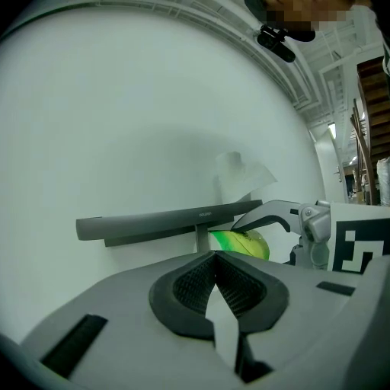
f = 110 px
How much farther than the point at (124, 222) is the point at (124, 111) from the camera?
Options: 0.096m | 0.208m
0.096m
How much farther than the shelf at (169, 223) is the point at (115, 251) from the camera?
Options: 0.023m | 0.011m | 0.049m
0.049m
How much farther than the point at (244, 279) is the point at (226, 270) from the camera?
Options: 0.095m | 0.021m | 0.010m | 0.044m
0.021m
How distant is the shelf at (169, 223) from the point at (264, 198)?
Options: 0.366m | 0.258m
0.366m
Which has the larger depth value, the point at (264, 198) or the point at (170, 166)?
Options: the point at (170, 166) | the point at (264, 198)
the point at (264, 198)
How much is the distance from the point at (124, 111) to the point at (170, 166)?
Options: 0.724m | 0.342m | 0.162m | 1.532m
0.162m
